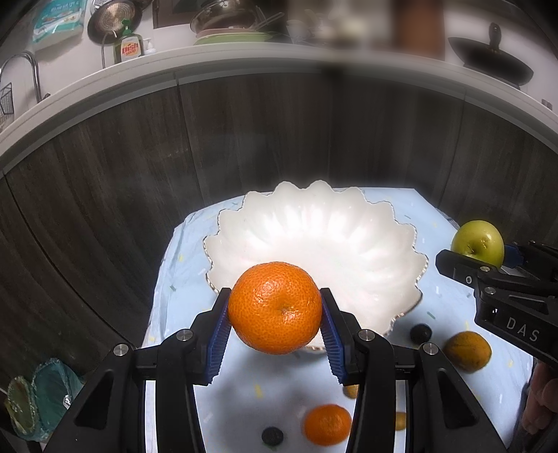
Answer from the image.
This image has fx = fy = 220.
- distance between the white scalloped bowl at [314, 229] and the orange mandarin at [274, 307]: 11.3 in
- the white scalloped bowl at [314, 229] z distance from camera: 14.5 in
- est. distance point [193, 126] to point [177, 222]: 8.5 in
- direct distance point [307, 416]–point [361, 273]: 8.1 in
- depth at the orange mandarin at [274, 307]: 3.5 in
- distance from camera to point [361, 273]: 11.7 in
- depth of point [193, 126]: 15.5 in
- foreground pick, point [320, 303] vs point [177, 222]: Point [320, 303]
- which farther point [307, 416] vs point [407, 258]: Point [407, 258]
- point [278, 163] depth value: 23.0 in
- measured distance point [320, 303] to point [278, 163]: 20.8 in
